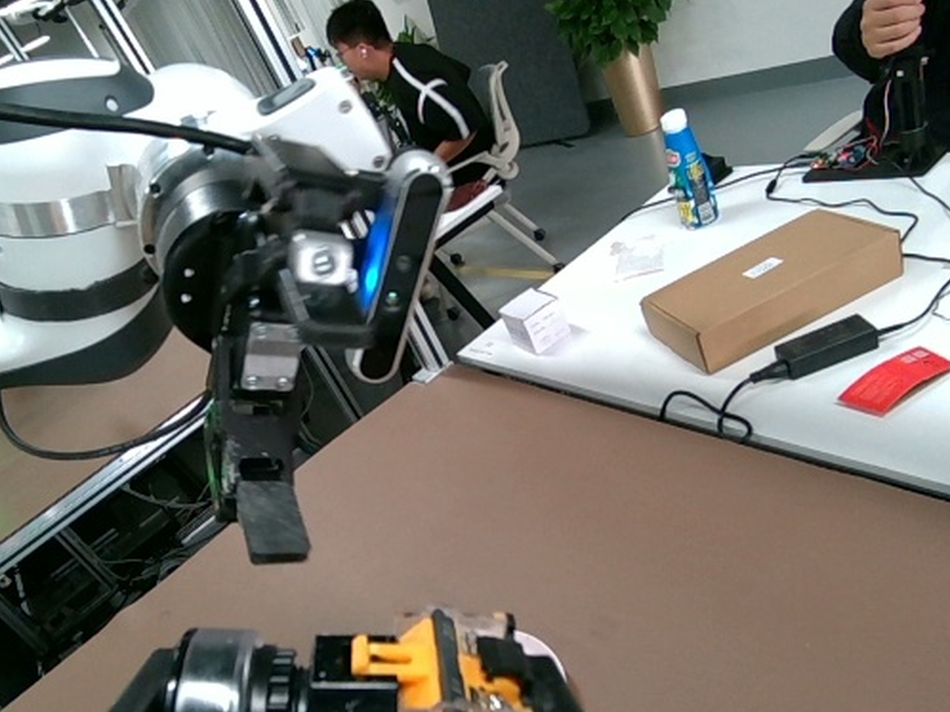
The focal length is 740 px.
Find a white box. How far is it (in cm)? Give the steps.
Location: (533, 317)
Edges: (512, 335), (560, 305)
Apparent size = √((560 - 512)² + (335 - 305)²) = 57 px
Actual size ≈ 9.3 cm
Distance from the camera = focal length × actual size / apparent size = 740 × 9.3 / 57 = 120.7 cm
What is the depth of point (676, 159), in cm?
129.0
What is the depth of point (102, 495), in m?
1.741
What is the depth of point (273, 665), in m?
0.138
